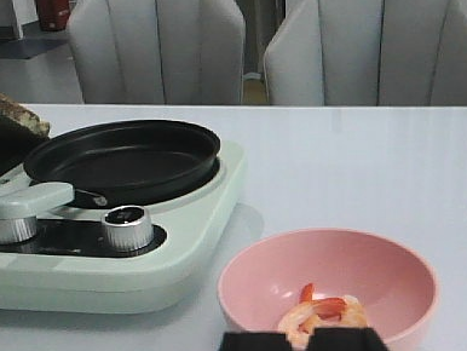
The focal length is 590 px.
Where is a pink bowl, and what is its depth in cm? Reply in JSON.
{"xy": [368, 266], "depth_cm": 40.7}
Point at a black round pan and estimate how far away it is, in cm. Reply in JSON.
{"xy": [128, 161], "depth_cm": 55.3}
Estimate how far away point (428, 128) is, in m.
0.785
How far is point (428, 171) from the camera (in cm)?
65.7
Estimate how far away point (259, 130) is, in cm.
79.9
